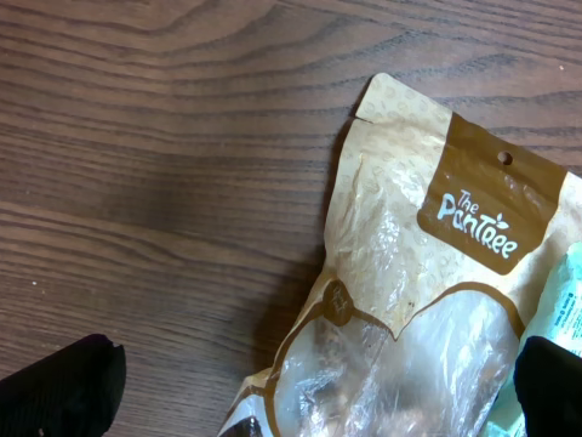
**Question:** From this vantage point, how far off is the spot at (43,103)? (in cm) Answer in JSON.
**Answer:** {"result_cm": 20.4}

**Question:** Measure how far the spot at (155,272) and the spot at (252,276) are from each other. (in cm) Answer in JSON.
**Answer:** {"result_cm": 5.3}

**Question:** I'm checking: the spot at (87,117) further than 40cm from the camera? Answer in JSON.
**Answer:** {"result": false}

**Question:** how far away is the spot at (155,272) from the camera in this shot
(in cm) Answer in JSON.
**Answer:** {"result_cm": 21.8}

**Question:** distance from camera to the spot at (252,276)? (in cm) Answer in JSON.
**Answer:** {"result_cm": 21.6}

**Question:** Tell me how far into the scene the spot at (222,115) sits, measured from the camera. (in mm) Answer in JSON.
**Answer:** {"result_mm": 201}

